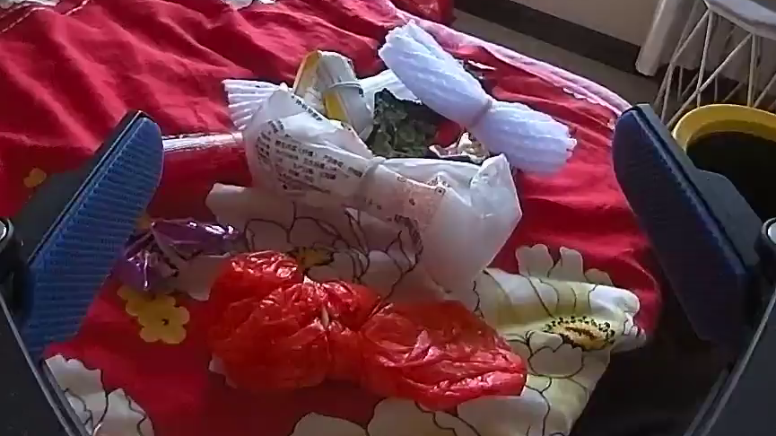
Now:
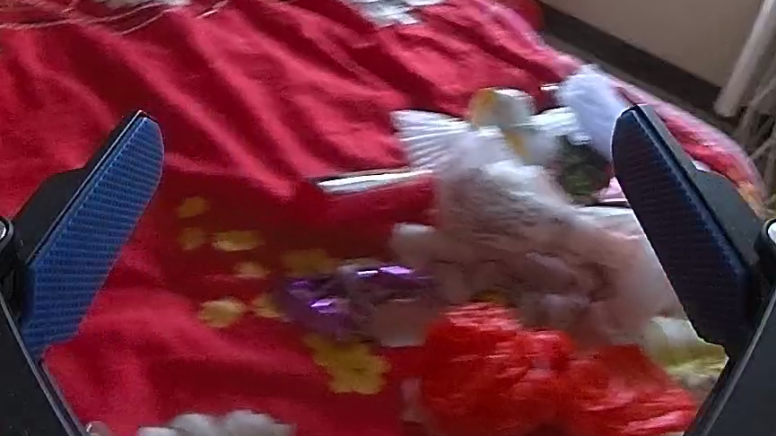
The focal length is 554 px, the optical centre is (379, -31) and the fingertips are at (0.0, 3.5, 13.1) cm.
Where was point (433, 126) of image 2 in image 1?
[257, 93]
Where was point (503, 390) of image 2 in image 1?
[275, 338]
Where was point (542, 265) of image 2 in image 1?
[356, 220]
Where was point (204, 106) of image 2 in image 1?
[52, 89]
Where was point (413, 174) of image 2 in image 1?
[229, 137]
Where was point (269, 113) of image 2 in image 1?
[110, 91]
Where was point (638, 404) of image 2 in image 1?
[449, 362]
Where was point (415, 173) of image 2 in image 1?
[232, 136]
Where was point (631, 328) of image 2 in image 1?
[452, 284]
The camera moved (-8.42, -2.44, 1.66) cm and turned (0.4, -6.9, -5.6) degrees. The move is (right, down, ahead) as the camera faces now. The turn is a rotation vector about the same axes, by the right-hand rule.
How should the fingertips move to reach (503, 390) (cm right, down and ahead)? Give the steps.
Match in image 1: (275, 338)
Lens distortion: too large to triangulate
Estimated depth ~ 17.3 cm
Right of the camera ~ 5.1 cm
Down from the camera ~ 17.2 cm
From the fingertips = (right, down, depth) - fingertips = (5.1, 17.2, 17.3) - (0.0, 3.5, 13.1) = (5.1, 13.7, 4.2) cm
Between the fingers? no
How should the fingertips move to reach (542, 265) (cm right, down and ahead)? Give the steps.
Match in image 1: (356, 220)
Lens distortion: too large to triangulate
Estimated depth ~ 28.2 cm
Right of the camera ~ 9.6 cm
Down from the camera ~ 17.4 cm
From the fingertips = (right, down, depth) - fingertips = (9.6, 17.4, 28.2) - (0.0, 3.5, 13.1) = (9.6, 13.9, 15.1) cm
Between the fingers? no
